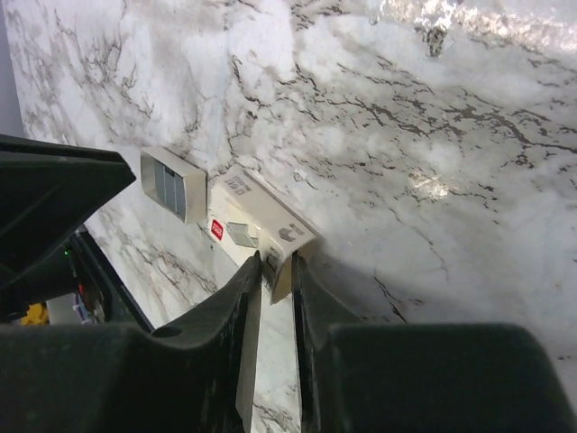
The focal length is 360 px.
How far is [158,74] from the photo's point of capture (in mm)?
211

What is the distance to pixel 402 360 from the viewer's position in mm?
32

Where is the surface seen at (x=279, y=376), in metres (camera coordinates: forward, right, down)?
(0.191, -0.006, 0.085)

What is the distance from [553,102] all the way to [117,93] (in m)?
0.269

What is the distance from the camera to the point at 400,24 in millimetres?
103

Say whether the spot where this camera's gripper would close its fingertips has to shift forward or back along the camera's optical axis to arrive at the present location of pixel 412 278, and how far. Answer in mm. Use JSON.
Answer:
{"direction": "back", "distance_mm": 30}

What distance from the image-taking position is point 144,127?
0.787 feet

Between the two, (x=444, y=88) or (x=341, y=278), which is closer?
(x=444, y=88)

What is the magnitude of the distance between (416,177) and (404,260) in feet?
0.094

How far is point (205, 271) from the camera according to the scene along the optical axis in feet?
0.734

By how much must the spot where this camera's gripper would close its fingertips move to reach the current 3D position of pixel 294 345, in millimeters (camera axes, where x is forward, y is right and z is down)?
(25, 8, 43)

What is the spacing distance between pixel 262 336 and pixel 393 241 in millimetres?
104

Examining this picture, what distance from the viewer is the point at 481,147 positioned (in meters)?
0.095

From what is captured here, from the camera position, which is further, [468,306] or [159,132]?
[159,132]

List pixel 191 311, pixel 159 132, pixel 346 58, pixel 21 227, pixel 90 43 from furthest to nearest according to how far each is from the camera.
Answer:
pixel 90 43
pixel 159 132
pixel 21 227
pixel 346 58
pixel 191 311

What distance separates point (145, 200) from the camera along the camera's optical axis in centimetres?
26.7

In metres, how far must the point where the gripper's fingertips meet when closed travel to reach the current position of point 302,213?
0.024

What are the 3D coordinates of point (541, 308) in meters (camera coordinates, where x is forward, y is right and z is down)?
(0.093, 0.067, 0.024)

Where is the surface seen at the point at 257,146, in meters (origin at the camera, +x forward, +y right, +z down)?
(0.160, -0.015, -0.032)

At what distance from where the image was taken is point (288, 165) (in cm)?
14.9

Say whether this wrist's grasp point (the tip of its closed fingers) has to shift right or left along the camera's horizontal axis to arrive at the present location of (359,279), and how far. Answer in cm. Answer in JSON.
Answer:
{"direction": "right", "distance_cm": 3.2}

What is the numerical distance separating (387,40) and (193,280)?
0.188m

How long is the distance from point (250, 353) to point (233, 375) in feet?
0.095

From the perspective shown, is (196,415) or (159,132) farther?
(159,132)

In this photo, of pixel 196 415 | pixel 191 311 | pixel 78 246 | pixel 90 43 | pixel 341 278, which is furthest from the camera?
pixel 78 246

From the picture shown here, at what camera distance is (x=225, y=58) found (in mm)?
163
